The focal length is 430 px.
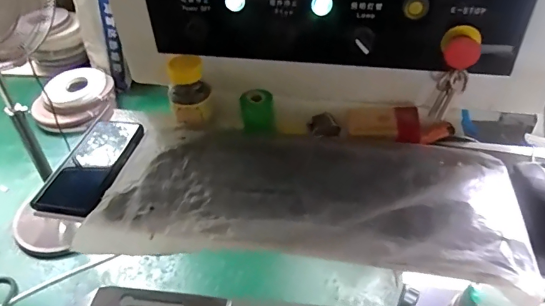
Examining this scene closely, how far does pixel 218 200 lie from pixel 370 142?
0.688ft

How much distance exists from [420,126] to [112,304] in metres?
0.467

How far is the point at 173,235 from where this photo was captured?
464mm

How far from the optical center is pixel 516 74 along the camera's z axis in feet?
1.778

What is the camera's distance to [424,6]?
504mm

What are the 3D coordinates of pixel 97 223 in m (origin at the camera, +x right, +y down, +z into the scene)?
(-0.194, 0.078, 0.481)

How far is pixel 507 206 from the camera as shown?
466 millimetres

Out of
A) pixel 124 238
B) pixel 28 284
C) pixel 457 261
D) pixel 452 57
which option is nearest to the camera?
pixel 457 261

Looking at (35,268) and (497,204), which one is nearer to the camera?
(497,204)

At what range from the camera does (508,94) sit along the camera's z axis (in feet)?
1.819

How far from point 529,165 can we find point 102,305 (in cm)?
55.8

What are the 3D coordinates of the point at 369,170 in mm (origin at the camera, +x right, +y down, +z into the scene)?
(117, 21, 522)

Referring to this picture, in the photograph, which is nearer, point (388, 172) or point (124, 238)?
point (124, 238)

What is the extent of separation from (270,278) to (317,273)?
190 millimetres

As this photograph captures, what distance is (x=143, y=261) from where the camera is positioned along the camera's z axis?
5.823 feet

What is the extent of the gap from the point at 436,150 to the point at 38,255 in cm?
181.0

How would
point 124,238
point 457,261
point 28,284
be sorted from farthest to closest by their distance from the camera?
1. point 28,284
2. point 124,238
3. point 457,261

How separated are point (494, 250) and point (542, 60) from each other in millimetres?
263

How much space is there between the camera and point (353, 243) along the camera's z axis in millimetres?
440

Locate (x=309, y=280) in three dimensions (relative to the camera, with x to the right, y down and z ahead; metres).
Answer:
(0.146, 0.510, 1.732)

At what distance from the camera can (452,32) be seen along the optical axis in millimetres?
519

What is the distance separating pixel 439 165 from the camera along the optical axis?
0.517 m
